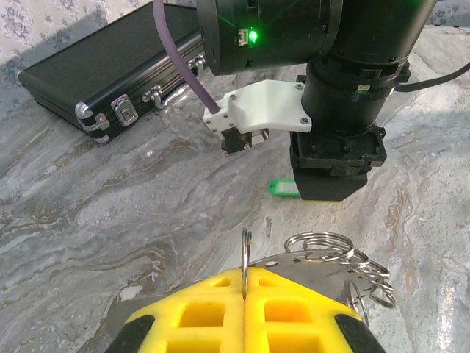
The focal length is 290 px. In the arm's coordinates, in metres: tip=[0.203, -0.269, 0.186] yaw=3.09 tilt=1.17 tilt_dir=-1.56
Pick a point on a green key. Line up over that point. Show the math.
Green key: pixel (282, 188)
Going straight down, the gripper lands: below the image
Error right in the image ≈ 0.022 m
Error up in the image ≈ 0.165 m
Image right, in the arm's axes = (cos(yaw), sin(yaw)) = (cos(3.09), sin(3.09)) = (-0.999, 0.052)
Image up, in the arm's axes = (-sin(yaw), cos(yaw)) = (-0.052, -0.999)
Move = error right × image right + error up × image up = 0.022 × (-0.999, 0.052) + 0.165 × (-0.052, -0.999) = (-0.031, -0.164) m
Goal = tip + move = (0.203, -0.269) + (-0.031, -0.164) = (0.172, -0.433) m
Distance to move = √((-0.031)² + (-0.164)²) = 0.167 m
Lined up before the move (within 0.02 m)? 0.167 ≥ 0.02, so no
